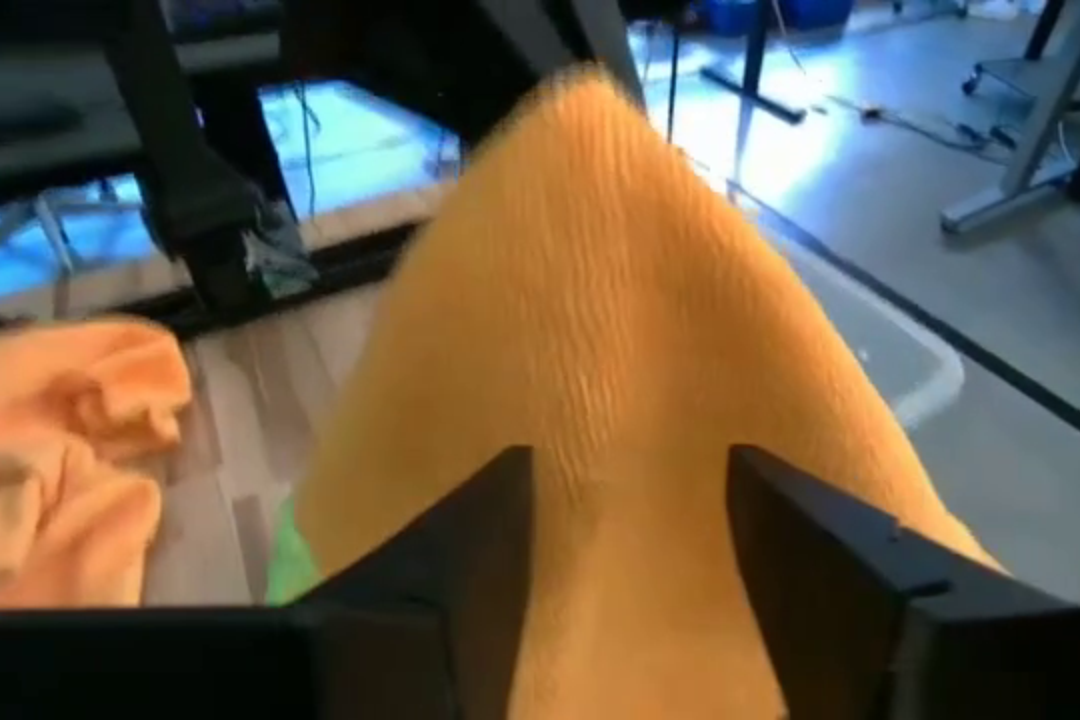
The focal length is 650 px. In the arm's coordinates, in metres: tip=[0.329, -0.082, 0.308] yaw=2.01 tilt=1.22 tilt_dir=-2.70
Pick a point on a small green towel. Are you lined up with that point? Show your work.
Small green towel: pixel (293, 569)
Where the gripper would land if lowered vertically: (639, 498)
Gap right in the picture ≈ -0.205 m
Gap up in the picture ≈ 0.161 m (as if seen from straight overhead; perspective puts the point's pixel below the landing spot)
Picture right, in the arm's axes = (cos(yaw), sin(yaw)) = (cos(2.01), sin(2.01)) = (-0.425, 0.905)
Picture up, in the arm's axes = (-sin(yaw), cos(yaw)) = (-0.905, -0.425)
Move = gap right × picture right + gap up × picture up = -0.205 × (-0.425, 0.905) + 0.161 × (-0.905, -0.425) = (-0.059, -0.254) m
Target = tip + move = (0.329, -0.082) + (-0.059, -0.254) = (0.270, -0.336) m
Length of the move = √((-0.059)² + (-0.254)²) = 0.261 m
Lined up (within 0.02 m)? 0.261 ≥ 0.02, so no
